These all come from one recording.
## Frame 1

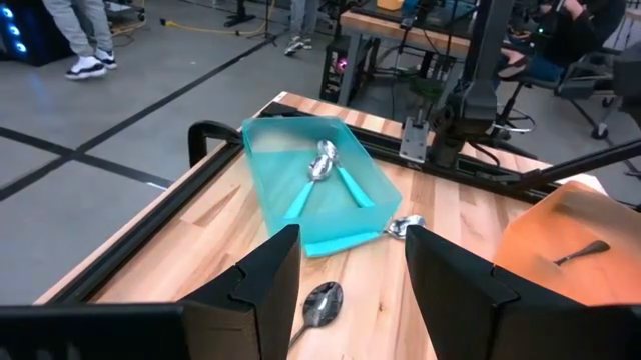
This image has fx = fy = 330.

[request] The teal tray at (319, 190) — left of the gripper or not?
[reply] yes
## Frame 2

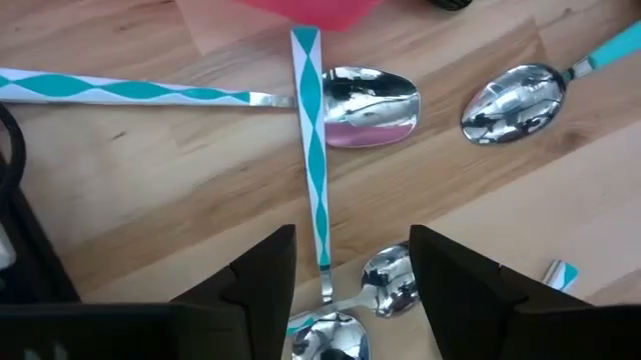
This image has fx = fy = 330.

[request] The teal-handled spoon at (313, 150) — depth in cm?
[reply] 16.3
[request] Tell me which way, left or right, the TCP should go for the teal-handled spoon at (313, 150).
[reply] left
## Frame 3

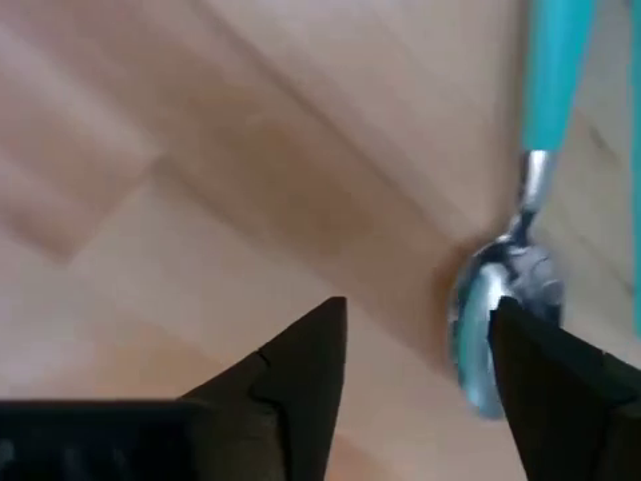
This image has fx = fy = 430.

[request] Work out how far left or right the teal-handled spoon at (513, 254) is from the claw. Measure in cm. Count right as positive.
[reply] 3.2
